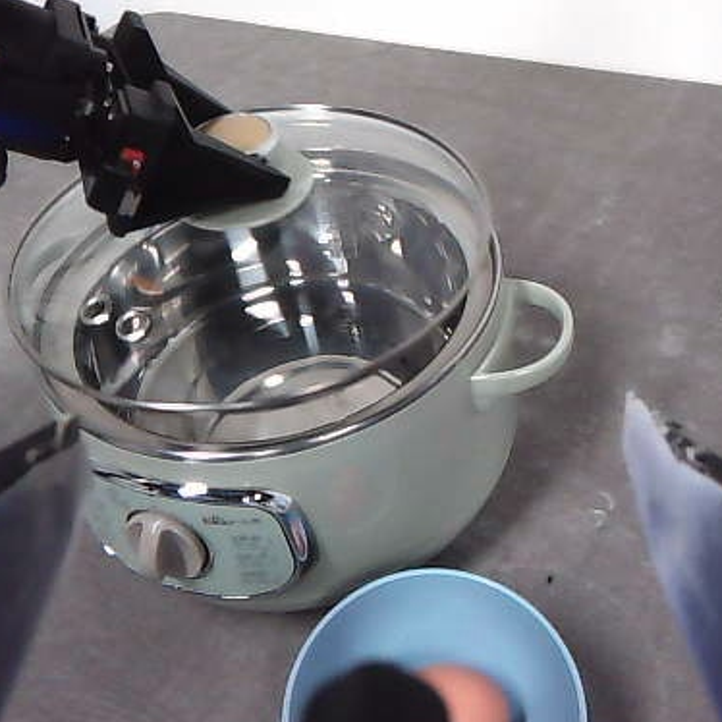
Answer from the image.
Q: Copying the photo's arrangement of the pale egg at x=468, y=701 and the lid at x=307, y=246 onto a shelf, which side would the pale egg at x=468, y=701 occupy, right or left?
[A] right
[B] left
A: A
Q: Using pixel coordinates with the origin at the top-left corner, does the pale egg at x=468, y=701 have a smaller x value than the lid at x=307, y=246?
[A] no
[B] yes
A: A
